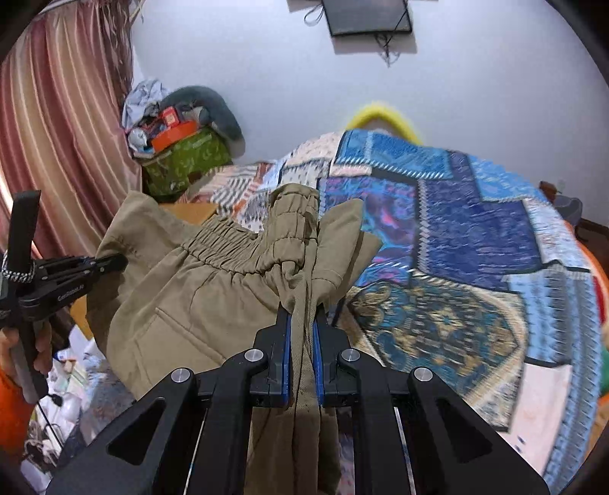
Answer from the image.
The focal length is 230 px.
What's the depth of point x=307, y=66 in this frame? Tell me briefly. Depth: 96.2 cm.
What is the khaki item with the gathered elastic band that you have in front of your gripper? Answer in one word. Pants
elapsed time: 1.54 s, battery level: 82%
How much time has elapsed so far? The elapsed time is 1.54 s.
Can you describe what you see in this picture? A khaki garment with an elastic waist is held up by black grippers in front of a blue patchwork cover, with a striped curtain and a pile of items in the background.
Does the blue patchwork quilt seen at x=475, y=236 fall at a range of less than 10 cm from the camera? Nope.
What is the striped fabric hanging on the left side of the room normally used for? It is normally used to cover a window and block light or give privacy.
